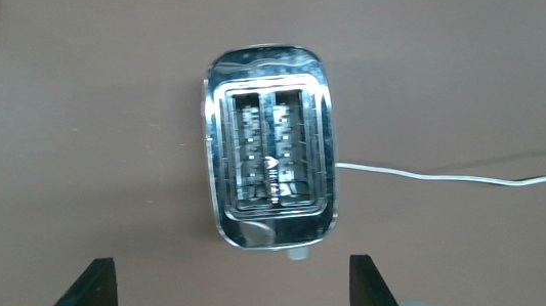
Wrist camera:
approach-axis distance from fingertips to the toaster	32cm
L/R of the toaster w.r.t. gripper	right
